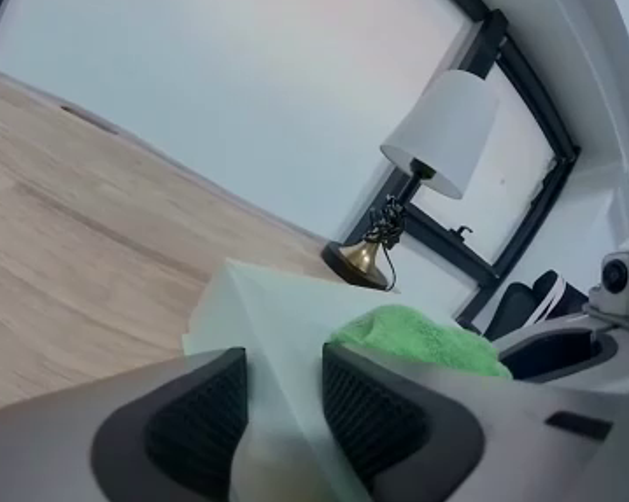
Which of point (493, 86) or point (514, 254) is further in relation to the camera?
point (514, 254)

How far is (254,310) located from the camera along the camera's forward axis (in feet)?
0.423

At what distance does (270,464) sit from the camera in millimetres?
97

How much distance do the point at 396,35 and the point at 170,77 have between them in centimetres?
76.0

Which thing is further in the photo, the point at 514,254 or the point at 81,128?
the point at 514,254

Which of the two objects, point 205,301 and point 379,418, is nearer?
point 379,418

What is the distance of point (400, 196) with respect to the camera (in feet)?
1.426

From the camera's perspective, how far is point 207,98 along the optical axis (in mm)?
678

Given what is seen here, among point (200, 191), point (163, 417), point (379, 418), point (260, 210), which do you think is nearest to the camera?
point (163, 417)

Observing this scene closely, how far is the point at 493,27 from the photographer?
0.691 m

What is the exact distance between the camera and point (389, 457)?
0.075m

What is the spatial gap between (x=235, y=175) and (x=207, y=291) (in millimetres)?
742

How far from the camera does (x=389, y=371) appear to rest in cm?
9.1

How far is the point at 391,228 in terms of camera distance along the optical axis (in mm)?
436

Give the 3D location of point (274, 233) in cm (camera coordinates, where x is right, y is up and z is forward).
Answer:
(-6.3, 2.7, 41.2)

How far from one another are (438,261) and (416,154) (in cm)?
93.7

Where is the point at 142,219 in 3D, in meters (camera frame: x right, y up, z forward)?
(-0.163, 0.028, 0.219)

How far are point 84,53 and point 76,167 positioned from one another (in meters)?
0.745

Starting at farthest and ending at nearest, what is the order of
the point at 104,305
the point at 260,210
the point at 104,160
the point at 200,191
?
1. the point at 260,210
2. the point at 200,191
3. the point at 104,160
4. the point at 104,305

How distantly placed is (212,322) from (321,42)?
88.3 cm

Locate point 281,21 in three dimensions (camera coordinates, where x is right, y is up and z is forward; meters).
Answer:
(-0.083, 0.693, 0.625)

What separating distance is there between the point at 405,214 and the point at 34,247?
471 mm

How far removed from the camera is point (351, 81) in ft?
2.499
